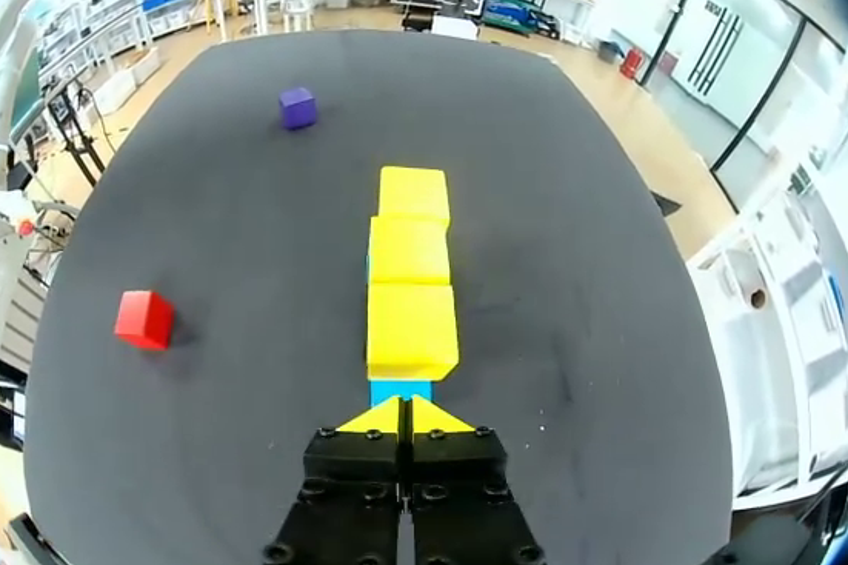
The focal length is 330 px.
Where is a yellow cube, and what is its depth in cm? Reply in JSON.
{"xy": [413, 342], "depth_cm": 10.8}
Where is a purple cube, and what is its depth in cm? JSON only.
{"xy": [296, 100], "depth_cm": 26.4}
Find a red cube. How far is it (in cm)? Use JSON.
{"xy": [146, 314], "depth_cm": 14.9}
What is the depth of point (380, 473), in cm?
6.8
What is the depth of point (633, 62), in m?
2.767
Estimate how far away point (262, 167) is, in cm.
25.5
